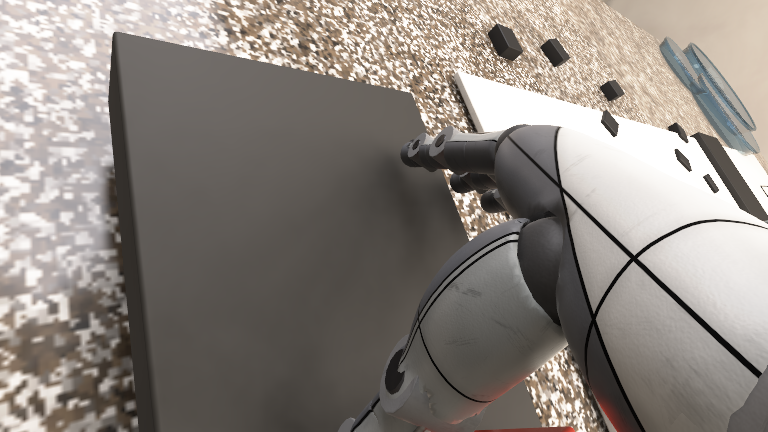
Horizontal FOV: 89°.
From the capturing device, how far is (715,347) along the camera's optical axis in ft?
0.159

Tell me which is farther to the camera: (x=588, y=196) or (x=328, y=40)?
(x=328, y=40)

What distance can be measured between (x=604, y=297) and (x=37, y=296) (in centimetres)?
23.1

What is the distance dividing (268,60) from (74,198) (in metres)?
0.185

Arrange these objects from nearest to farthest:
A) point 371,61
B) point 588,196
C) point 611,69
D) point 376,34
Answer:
point 588,196
point 371,61
point 376,34
point 611,69

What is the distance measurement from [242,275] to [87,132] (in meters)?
0.150

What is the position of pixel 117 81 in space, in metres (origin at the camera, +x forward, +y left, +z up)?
(0.166, 0.113, 0.057)

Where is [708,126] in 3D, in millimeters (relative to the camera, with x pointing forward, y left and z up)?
(1400, -1159, 320)

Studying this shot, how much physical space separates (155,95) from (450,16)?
50.8cm

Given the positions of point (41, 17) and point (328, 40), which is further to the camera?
point (328, 40)

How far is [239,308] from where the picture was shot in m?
0.152

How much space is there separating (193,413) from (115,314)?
0.099 meters

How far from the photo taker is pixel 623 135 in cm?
74.2

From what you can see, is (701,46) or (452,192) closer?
(452,192)

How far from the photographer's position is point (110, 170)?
8.80 inches

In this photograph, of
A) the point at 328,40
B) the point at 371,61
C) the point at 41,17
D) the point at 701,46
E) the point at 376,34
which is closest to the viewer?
the point at 41,17

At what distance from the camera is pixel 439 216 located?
0.794 feet

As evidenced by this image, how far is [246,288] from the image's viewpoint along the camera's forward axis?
6.18 inches

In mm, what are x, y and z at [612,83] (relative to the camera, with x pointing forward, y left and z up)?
(834, -486, 282)

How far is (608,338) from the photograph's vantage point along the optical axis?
0.198 feet

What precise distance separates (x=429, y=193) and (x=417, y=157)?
0.046 metres

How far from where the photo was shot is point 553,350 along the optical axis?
8.5cm

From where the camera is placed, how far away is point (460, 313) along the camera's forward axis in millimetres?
88
